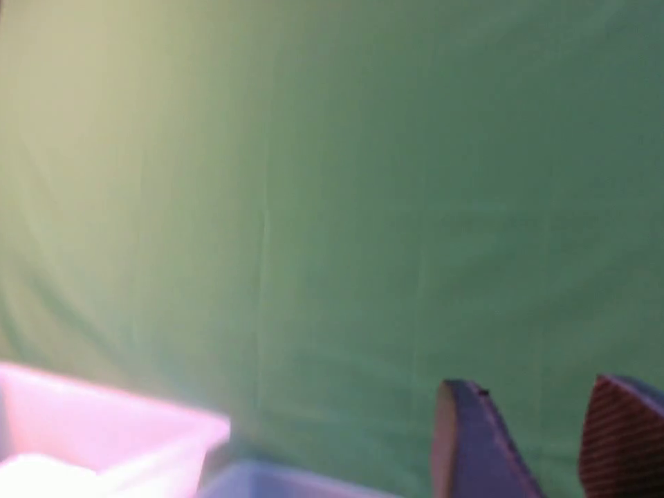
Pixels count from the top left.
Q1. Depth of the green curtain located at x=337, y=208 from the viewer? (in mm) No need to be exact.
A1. 715

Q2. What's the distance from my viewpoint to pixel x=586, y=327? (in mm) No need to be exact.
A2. 619

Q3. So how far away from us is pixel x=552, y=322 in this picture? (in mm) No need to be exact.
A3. 630

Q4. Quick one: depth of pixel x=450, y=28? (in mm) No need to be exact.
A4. 682

